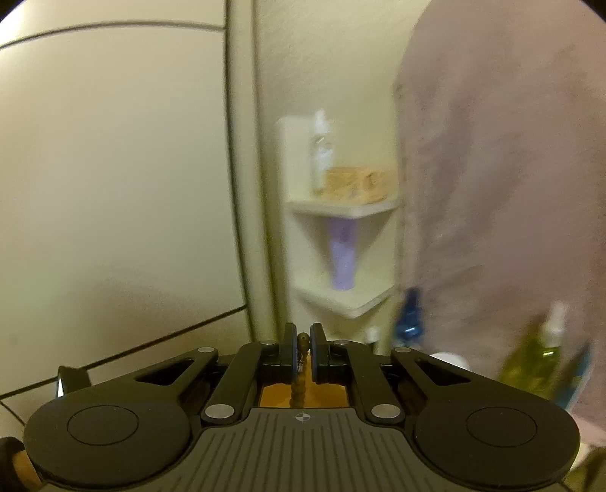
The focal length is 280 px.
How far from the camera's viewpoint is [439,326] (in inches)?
13.57

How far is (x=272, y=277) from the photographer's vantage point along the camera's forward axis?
24.22 inches

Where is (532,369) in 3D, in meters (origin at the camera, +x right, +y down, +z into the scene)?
(0.260, 0.127, 0.222)

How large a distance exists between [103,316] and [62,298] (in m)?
0.09

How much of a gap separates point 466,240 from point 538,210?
98 mm

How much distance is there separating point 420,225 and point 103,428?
14.30 inches

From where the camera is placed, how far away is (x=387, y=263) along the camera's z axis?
40.5cm

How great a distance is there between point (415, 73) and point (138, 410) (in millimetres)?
388

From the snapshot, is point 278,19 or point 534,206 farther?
point 278,19

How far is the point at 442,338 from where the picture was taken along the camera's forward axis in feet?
1.13

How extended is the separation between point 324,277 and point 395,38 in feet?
1.25

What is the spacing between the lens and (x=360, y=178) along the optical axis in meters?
0.32

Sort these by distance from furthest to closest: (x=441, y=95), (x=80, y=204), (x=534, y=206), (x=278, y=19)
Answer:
1. (x=278, y=19)
2. (x=80, y=204)
3. (x=441, y=95)
4. (x=534, y=206)

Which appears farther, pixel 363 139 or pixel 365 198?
pixel 363 139

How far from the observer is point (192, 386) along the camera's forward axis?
0.06 metres

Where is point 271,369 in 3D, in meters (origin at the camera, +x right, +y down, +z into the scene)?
(-0.010, 0.035, 0.084)

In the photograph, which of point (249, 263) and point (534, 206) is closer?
point (534, 206)

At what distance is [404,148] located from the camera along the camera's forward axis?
12.82 inches

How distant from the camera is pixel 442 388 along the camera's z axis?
6.0 cm

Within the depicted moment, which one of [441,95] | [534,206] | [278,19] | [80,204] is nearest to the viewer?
[534,206]

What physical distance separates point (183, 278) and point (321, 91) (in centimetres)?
42.8

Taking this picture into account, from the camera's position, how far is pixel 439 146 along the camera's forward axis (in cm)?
28.7

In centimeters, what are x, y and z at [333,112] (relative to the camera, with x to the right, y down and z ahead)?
(4.7, -22.7, 40.0)
